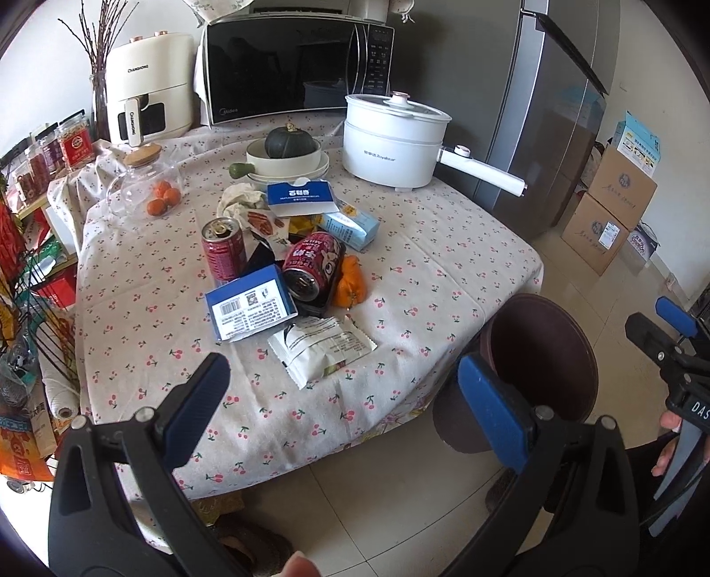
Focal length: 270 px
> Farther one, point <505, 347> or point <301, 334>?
point <505, 347>
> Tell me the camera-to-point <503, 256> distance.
16.9 in
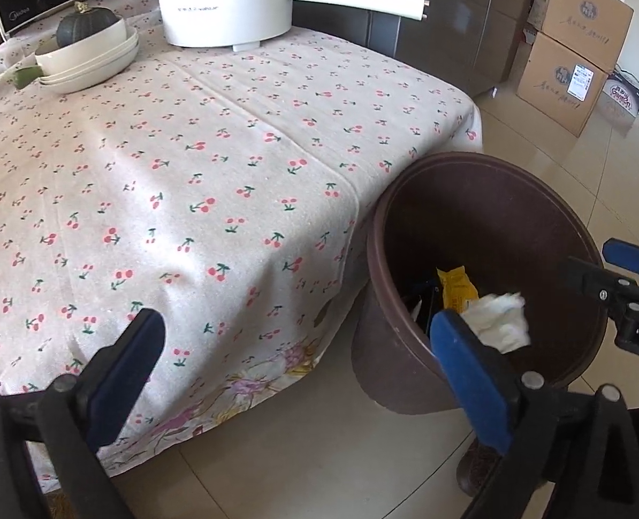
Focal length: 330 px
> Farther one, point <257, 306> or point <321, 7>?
point <321, 7>
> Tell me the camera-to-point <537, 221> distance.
12.9 in
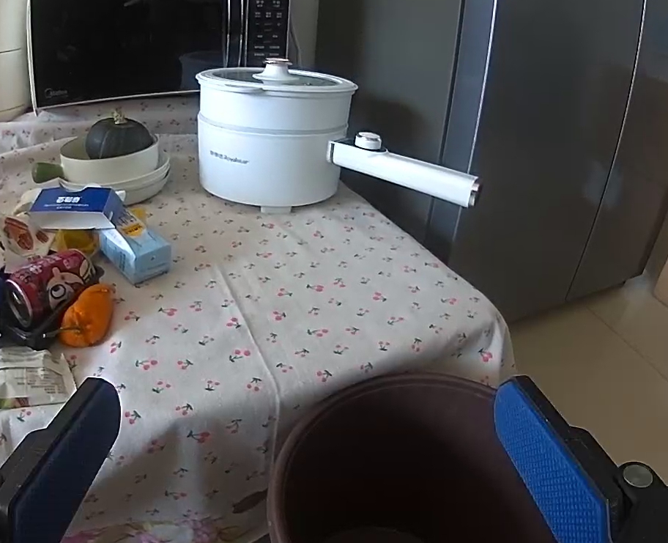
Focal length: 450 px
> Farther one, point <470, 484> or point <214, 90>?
point <214, 90>
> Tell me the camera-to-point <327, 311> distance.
17.1 in
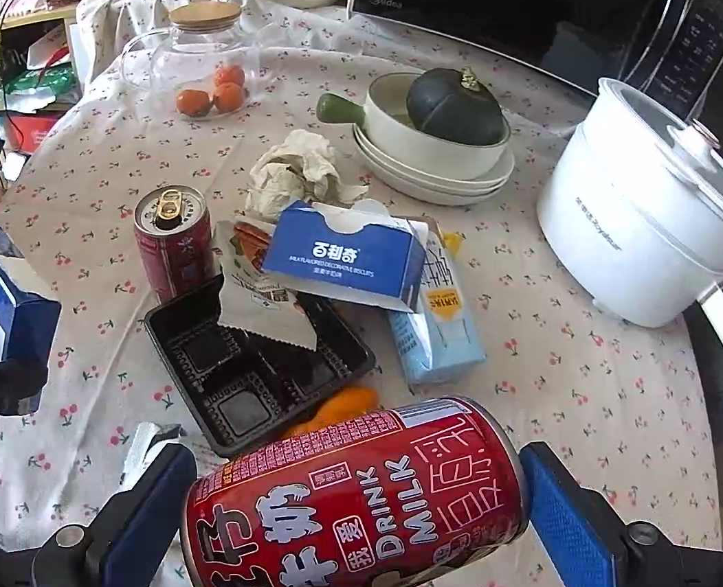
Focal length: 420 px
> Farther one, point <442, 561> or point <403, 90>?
point <403, 90>
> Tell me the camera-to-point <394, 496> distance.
3.4 in
